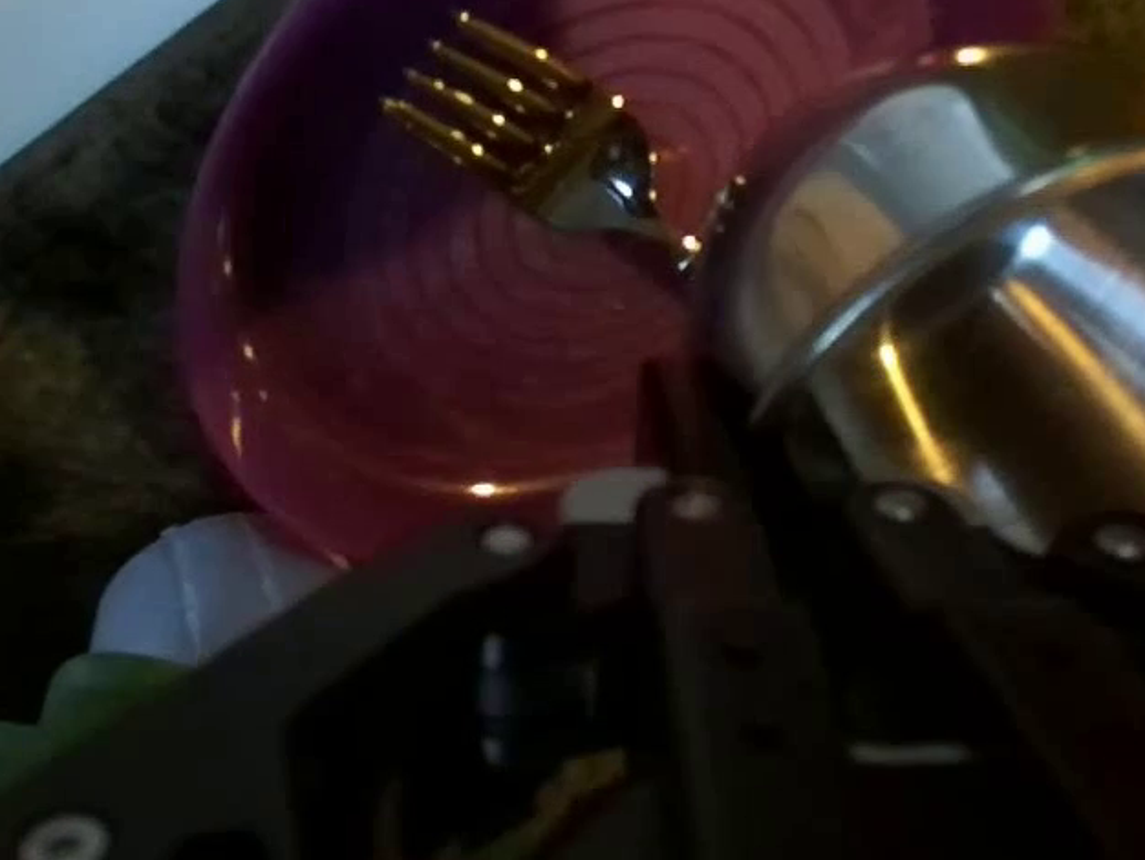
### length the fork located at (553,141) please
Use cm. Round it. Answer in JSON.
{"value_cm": 6}

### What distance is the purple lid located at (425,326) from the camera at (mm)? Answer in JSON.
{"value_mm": 279}

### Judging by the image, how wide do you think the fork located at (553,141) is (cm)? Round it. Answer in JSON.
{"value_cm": 3}

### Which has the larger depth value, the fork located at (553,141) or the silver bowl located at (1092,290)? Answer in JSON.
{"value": "fork"}

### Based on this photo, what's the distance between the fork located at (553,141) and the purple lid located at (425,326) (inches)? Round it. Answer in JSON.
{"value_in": 2}

